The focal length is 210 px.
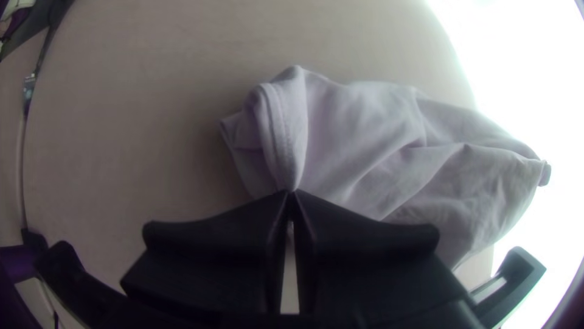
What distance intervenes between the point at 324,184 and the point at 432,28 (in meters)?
0.47

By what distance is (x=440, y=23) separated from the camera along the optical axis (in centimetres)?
40.7

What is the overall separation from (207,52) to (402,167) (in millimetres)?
175

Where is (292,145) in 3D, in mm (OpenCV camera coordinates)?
(0, 3, 104)

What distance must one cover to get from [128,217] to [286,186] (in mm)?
109

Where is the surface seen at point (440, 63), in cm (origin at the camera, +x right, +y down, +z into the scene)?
(28.2, -14.7, 30.6)

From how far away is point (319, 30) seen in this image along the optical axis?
0.20 meters

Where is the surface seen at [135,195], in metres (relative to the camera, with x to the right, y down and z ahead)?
(-0.103, 0.037, 0.105)

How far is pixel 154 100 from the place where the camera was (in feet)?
0.41

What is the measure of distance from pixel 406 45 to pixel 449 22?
479 mm

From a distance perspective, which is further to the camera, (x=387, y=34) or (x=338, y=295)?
(x=387, y=34)

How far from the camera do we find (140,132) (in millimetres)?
116

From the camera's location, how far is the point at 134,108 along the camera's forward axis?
0.386 ft

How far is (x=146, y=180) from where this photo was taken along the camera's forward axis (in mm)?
111

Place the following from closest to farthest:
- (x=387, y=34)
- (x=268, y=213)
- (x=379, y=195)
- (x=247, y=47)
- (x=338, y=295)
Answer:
1. (x=338, y=295)
2. (x=268, y=213)
3. (x=379, y=195)
4. (x=247, y=47)
5. (x=387, y=34)

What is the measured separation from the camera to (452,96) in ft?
0.95

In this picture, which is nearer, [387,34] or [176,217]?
[176,217]

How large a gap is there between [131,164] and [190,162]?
0.144 feet

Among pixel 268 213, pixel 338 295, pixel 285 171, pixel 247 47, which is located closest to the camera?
pixel 338 295

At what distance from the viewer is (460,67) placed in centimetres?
36.0

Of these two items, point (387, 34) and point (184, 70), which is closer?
point (184, 70)

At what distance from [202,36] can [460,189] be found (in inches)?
9.98

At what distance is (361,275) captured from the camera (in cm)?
3.5
